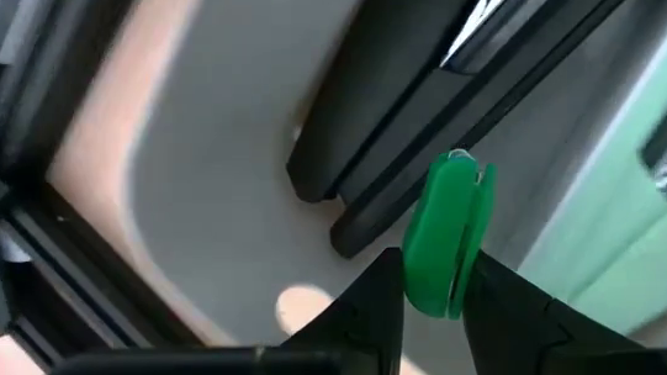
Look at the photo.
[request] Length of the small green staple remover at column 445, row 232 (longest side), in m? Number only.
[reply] 0.038
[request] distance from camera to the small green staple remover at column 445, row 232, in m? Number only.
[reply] 0.093
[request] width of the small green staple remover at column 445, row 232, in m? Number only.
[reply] 0.017
